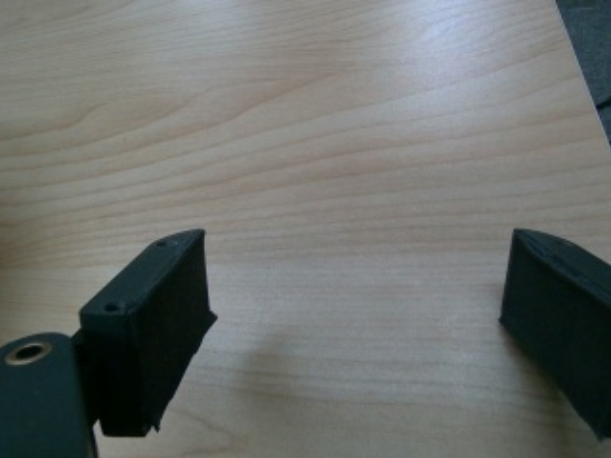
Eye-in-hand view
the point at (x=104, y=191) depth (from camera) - 6.5 inches.
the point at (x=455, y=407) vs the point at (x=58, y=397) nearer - The point at (x=58, y=397).
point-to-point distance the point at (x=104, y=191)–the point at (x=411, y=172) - 4.6 inches.
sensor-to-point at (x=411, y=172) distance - 5.3 inches.
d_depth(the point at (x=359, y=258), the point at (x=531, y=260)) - 1.8 inches.
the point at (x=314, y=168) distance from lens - 5.8 inches.
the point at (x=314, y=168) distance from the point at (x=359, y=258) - 1.6 inches.
